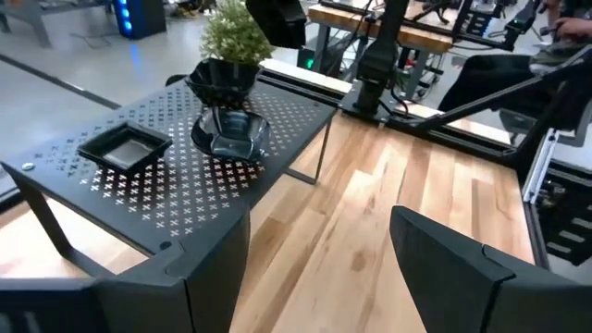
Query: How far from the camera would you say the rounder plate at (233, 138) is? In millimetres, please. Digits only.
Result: 322
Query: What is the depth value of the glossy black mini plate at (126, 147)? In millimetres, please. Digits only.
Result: 310
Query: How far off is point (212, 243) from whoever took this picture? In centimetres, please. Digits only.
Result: 7.3
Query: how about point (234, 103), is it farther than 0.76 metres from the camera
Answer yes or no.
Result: No.
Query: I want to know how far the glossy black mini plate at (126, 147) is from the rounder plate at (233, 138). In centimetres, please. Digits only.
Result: 11.1
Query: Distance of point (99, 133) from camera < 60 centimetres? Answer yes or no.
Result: Yes.
